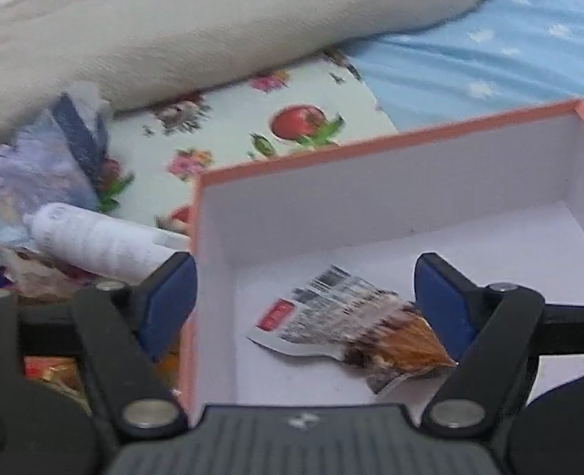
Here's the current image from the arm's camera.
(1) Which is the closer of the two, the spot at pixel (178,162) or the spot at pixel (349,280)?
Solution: The spot at pixel (349,280).
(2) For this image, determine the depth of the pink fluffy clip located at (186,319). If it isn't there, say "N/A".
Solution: N/A
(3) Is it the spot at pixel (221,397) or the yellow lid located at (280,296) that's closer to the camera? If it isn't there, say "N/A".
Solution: N/A
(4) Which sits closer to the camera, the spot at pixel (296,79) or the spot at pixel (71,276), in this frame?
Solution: The spot at pixel (71,276).
